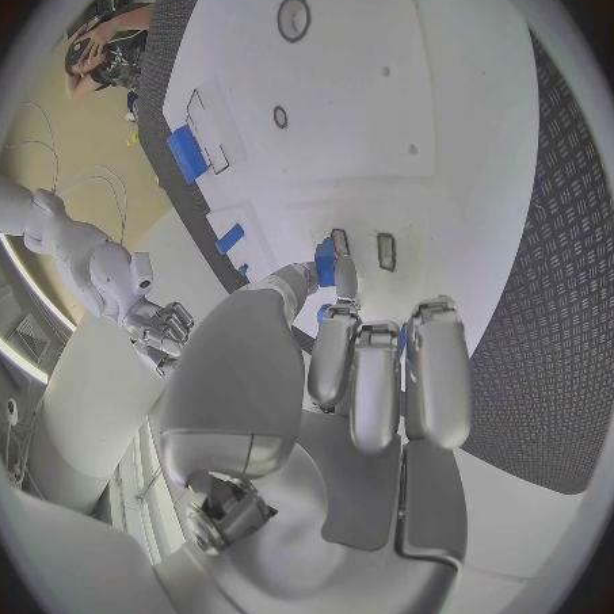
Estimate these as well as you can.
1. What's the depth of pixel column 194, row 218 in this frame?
About 40.5 cm.
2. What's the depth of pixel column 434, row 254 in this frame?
About 9.2 cm.
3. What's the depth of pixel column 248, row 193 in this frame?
About 17.7 cm.
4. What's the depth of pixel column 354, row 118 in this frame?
About 7.0 cm.
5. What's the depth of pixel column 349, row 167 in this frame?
About 9.0 cm.
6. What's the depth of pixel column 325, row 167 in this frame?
About 10.0 cm.
